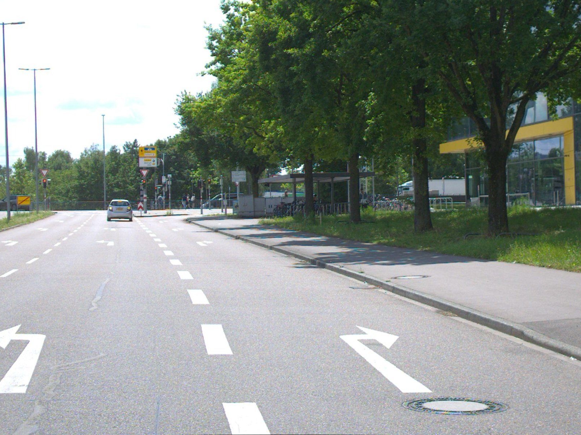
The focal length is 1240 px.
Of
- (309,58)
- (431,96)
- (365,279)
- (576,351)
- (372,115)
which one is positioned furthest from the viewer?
(372,115)

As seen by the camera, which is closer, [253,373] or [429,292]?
[253,373]

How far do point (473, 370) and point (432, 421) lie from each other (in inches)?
106

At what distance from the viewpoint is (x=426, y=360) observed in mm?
12128

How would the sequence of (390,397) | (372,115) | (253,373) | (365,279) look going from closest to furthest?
(390,397) → (253,373) → (365,279) → (372,115)

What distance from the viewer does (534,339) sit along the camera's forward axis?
13777 millimetres

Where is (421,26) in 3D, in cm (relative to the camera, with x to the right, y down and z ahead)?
(343, -500, 3279)

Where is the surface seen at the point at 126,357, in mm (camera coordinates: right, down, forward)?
(-1587, 1352, 12030)

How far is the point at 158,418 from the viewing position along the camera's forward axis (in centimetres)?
870

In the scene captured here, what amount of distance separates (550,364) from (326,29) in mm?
27908

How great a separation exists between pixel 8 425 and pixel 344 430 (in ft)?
7.35

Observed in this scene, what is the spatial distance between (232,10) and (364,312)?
51.8 metres

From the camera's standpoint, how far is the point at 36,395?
31.8ft

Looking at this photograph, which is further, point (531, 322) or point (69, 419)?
point (531, 322)

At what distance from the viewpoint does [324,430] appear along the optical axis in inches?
328

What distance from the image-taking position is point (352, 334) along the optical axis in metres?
14.5

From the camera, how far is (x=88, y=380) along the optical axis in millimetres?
10565

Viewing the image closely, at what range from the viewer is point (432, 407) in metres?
9.31

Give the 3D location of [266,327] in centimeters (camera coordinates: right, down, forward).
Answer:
(-29, 134, 1522)

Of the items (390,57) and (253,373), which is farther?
(390,57)

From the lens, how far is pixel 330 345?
43.9 ft

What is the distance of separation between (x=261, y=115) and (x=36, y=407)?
5646cm

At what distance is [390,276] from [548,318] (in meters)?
8.69
